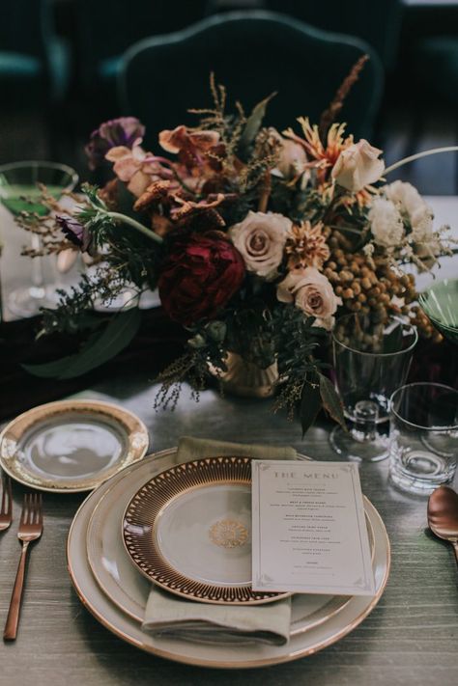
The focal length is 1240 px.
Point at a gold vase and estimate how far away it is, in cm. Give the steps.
Location: (248, 377)
Edges: (223, 371), (274, 385)
Size in pixels = √((274 - 223)² + (385 - 371)²) = 53 px
Real size ≈ 6.6 cm
Distance = focal length × real size / size in pixels = 1240 × 6.6 / 53 = 154.4 cm
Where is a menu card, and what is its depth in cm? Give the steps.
Location: (309, 529)
Edges: (283, 460), (334, 593)
Size in pixels = √((334 - 283)² + (593 - 460)²) = 142 px
Real size ≈ 14.6 cm
Distance = focal length × real size / size in pixels = 1240 × 14.6 / 142 = 127.5 cm
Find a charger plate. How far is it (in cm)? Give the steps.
Location: (217, 650)
Edges: (72, 581), (362, 618)
Size in pixels = √((362 - 72)² + (618 - 581)²) = 292 px
Real size ≈ 27.7 cm
Distance = focal length × real size / size in pixels = 1240 × 27.7 / 292 = 117.6 cm
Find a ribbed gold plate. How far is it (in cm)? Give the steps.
Location: (196, 532)
Edges: (173, 468), (223, 603)
Size in pixels = √((223 - 173)² + (603 - 468)²) = 144 px
Real size ≈ 14.9 cm
Distance = focal length × real size / size in pixels = 1240 × 14.9 / 144 = 128.3 cm
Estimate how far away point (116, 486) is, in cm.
133.9
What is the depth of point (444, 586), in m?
1.257
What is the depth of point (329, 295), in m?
1.361
